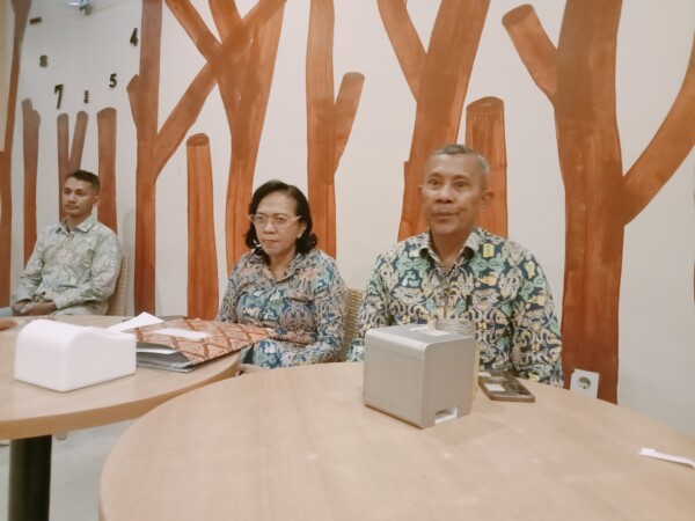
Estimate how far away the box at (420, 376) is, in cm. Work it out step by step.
Opposite edges: (362, 376), (477, 376)
Actual size: about 18.5 cm
Apparent size = 477 - 362 = 115 px
Focal length: about 560 px
Distance = focal length * actual size / apparent size = 560 * 18.5 / 115 = 90.1 cm
